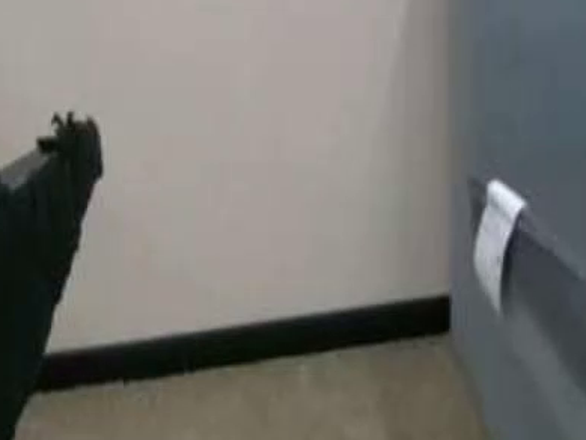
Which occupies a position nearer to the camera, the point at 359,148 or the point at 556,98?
the point at 556,98

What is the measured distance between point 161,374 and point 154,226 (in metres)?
0.176

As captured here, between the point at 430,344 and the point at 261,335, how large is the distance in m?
0.268

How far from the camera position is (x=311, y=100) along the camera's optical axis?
1.075 m

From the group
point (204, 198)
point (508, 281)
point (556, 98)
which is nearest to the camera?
point (508, 281)

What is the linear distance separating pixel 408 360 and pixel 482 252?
0.379m

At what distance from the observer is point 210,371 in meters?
1.153

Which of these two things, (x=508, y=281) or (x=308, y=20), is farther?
(x=308, y=20)

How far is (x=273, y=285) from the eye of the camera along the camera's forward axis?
1.140 m

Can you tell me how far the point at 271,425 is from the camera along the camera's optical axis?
1.039 metres

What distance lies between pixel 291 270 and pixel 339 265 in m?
0.075

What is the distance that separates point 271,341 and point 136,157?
0.297 m

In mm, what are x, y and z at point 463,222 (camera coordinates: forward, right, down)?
(1032, 244, 2)

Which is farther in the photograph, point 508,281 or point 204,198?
point 204,198

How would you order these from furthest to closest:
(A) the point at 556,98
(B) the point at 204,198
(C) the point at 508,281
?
(B) the point at 204,198
(A) the point at 556,98
(C) the point at 508,281

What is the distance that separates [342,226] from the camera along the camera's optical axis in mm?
1129

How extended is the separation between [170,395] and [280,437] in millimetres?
193

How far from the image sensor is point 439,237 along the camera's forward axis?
1.149m

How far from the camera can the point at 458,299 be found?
107.7cm

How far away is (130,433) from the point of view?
105.2 cm

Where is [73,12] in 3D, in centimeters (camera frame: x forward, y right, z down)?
(101.5, -30.1, -21.5)

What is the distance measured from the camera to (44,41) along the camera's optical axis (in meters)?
1.021

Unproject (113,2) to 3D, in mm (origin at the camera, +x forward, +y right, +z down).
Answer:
(1016, -246, -227)
